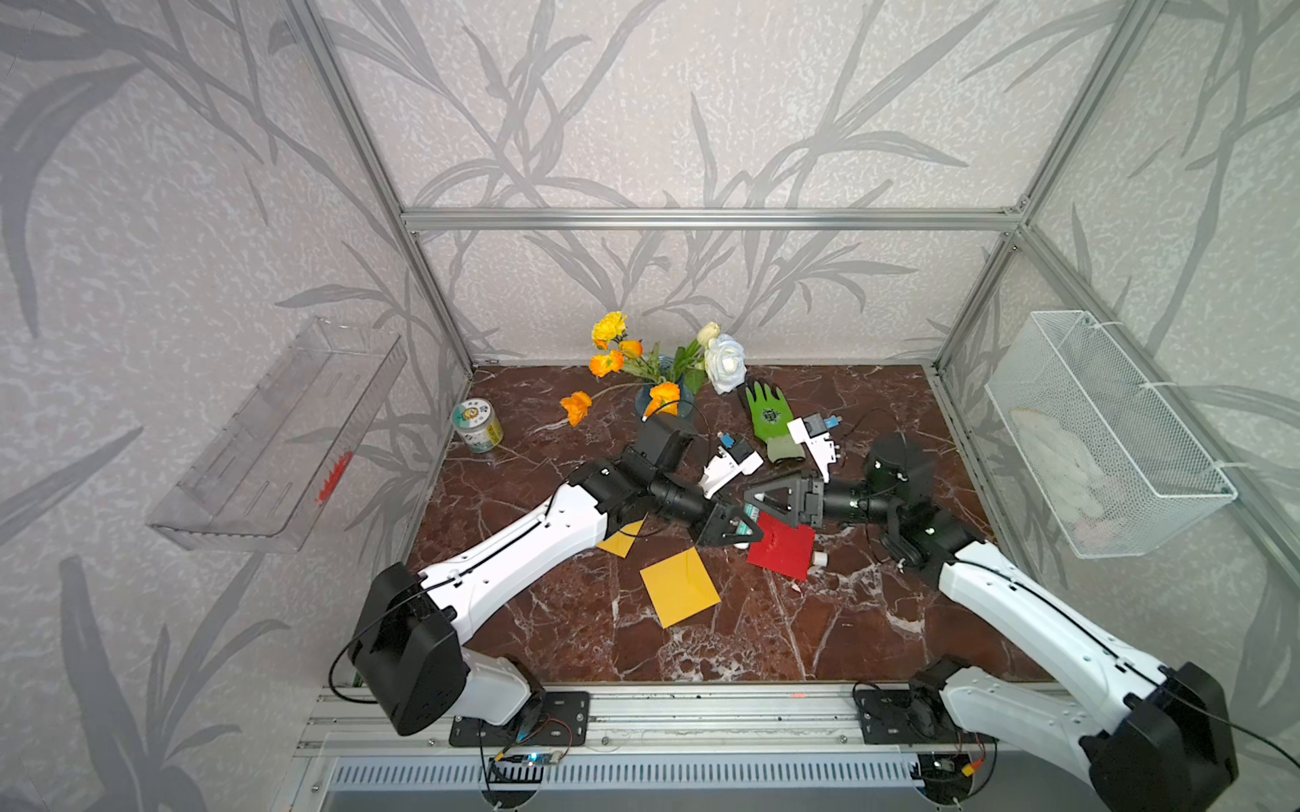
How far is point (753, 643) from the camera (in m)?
0.824
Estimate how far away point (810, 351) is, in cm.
125.5
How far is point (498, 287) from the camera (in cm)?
109.9
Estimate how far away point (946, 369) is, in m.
1.252
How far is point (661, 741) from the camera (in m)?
0.740
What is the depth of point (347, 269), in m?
0.851
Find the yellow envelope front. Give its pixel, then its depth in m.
(680, 587), 0.886 m
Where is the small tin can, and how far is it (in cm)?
(475, 419), 101.5 cm
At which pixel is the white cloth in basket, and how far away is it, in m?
(1069, 474), 0.776 m
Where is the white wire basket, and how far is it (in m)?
(1125, 469), 0.619 m
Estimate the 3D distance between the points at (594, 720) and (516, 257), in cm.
87.1
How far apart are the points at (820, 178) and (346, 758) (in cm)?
120.9
